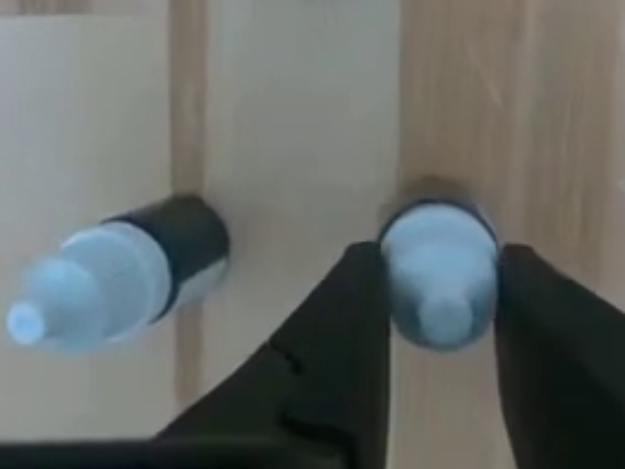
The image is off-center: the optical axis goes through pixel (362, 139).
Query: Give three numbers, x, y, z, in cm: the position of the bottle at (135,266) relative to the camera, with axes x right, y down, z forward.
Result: (-3.4, 1.9, 11.6)
